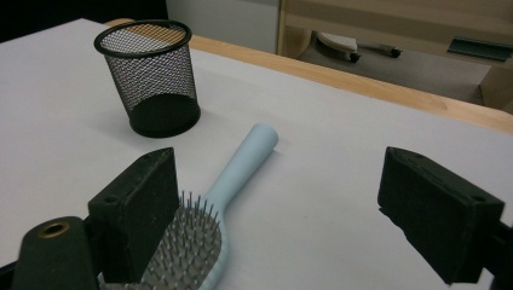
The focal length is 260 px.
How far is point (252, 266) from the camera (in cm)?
19.0
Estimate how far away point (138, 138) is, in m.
0.289
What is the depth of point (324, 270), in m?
0.189
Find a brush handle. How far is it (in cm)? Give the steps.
Position in the image: (259, 143)
Opposite edges: (231, 159), (251, 174)
Size in the image = sqrt((251 - 231)^2 + (174 - 159)^2) = 25 px
Real size: about 2.4 cm
Distance from the camera = focal length * real size / size in the image = 260 * 2.4 / 25 = 25.0 cm
